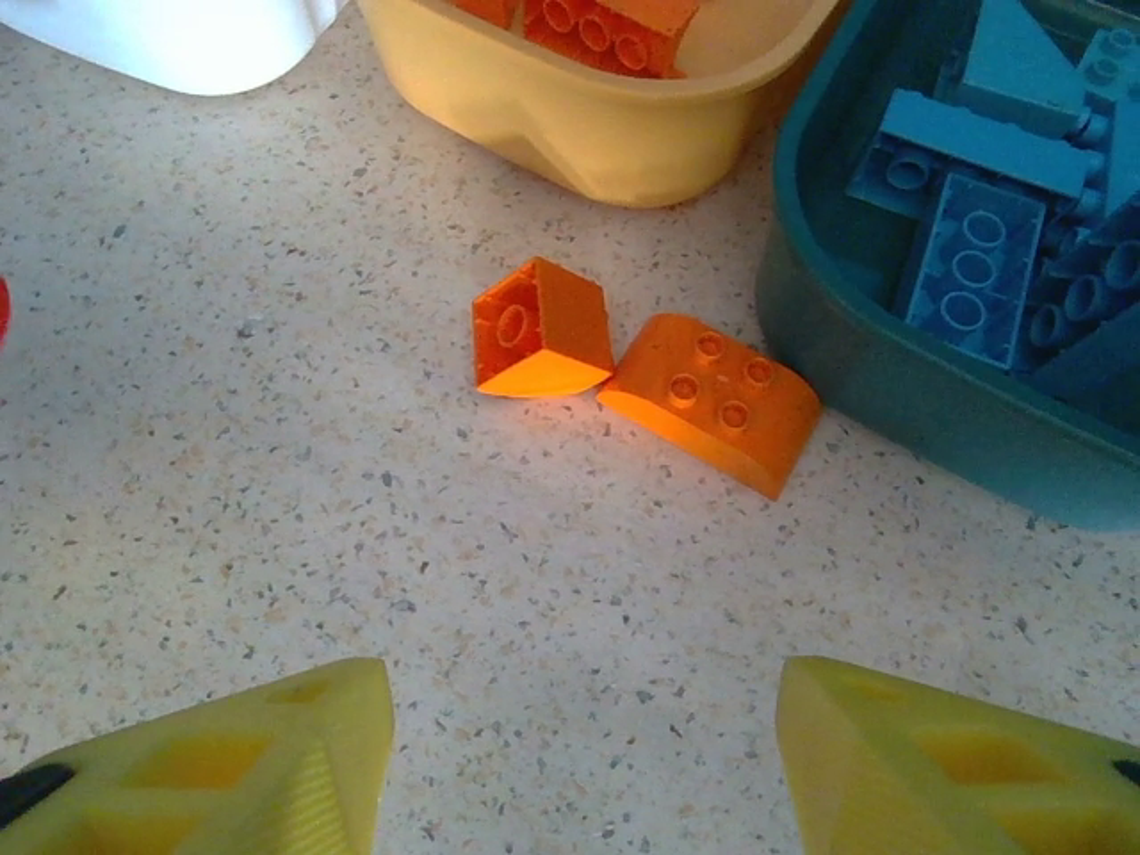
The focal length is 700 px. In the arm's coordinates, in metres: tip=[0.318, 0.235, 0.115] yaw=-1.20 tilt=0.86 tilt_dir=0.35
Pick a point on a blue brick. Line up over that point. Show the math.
Blue brick: at (968, 275)
Spot straight below the gripper: (572, 712)
Error right in the image ≈ 0.124 m
Error up in the image ≈ 0.126 m
Image right, in the arm's axes = (cos(yaw), sin(yaw)) = (cos(-1.20), sin(-1.20)) = (0.362, -0.932)
Image up, in the arm's axes = (-sin(yaw), cos(yaw)) = (0.932, 0.362)
Move = error right · image right + error up · image up = 0.124 · (0.362, -0.932) + 0.126 · (0.932, 0.362) = (0.162, -0.070) m
Goal = tip + move = (0.318, 0.235) + (0.162, -0.070) = (0.480, 0.165) m
Distance to move = √(0.162² + (-0.070)²) = 0.176 m
Already lined up (within 0.02 m)? 0.176 ≥ 0.02, so no
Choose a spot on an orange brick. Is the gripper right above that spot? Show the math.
Orange brick: at (690, 383)
Spot straight below the gripper: (572, 712)
Error right in the image ≈ 0.034 m
Error up in the image ≈ 0.088 m
Image right, in the arm's axes = (cos(yaw), sin(yaw)) = (cos(-1.20), sin(-1.20)) = (0.362, -0.932)
Image up, in the arm's axes = (-sin(yaw), cos(yaw)) = (0.932, 0.362)
Move = error right · image right + error up · image up = 0.034 · (0.362, -0.932) + 0.088 · (0.932, 0.362) = (0.094, 0.000) m
Goal = tip + move = (0.318, 0.235) + (0.094, 0.000) = (0.412, 0.235) m
Distance to move = √(0.094² + 0.000²) = 0.094 m
Lined up (within 0.02 m)? 0.094 ≥ 0.02, so no
